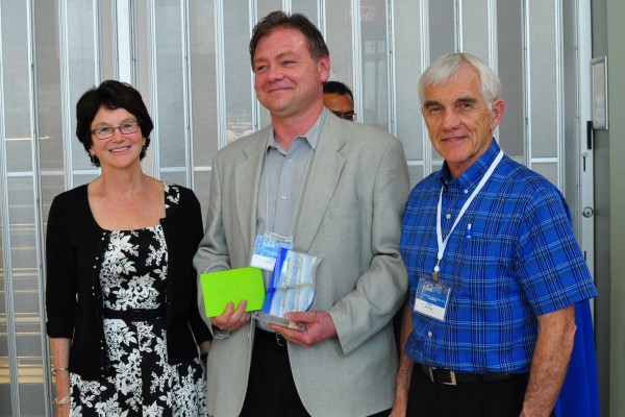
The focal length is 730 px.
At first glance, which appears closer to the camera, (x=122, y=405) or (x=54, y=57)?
(x=122, y=405)

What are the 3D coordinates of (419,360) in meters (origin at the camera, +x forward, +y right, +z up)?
(2.17, 0.32, -0.45)

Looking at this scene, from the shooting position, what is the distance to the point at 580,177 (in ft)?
11.4

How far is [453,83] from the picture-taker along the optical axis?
2084mm

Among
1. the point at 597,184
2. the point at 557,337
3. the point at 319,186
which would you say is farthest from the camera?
the point at 597,184

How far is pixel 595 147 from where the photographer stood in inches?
136

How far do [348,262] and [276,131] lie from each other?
524 mm

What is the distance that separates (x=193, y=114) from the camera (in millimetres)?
3611

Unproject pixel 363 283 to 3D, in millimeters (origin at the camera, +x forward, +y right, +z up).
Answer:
(2318, 161, -237)

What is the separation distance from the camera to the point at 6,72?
3.66 metres

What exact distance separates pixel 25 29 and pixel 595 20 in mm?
2766

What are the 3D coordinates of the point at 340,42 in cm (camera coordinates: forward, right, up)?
(354, 13, 81)

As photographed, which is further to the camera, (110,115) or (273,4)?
(273,4)

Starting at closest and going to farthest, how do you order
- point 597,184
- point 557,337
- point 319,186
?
point 557,337, point 319,186, point 597,184

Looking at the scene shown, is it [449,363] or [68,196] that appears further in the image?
[68,196]

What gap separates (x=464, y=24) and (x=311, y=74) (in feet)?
4.55

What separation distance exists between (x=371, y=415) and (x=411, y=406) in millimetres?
229

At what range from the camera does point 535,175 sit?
2047 mm

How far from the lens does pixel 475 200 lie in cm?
207

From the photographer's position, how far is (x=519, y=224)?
1.97 m

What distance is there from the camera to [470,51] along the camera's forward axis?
11.5 feet

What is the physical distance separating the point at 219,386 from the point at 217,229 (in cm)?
54

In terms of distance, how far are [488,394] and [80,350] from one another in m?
1.46
